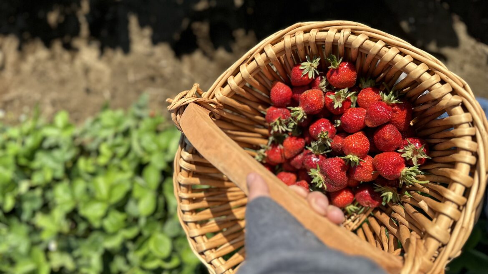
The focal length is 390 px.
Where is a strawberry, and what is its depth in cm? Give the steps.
Location: (396, 168)
Edges: (374, 157), (427, 182)
Apparent size = sqrt((427 - 374)**2 + (182 - 157)**2) = 59 px
Actual size ~ 5.4 cm
Distance = focal length * actual size / apparent size = 390 * 5.4 / 59 = 35.7 cm
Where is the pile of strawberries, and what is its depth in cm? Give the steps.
Location: (341, 137)
Edges: (270, 96), (424, 182)
Apparent size = sqrt((424 - 270)**2 + (182 - 96)**2) = 176 px
Actual size ~ 17.7 cm
Distance = focal length * actual size / apparent size = 390 * 17.7 / 176 = 39.2 cm
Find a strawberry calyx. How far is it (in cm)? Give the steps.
Location: (413, 153)
Edges: (398, 150), (430, 157)
Apparent size = sqrt((430 - 398)**2 + (157 - 150)**2) = 33 px
Actual size ~ 3.0 cm
Distance = focal length * actual size / apparent size = 390 * 3.0 / 33 = 35.5 cm
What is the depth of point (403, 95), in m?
0.37
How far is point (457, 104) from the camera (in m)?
0.32
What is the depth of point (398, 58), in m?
0.33
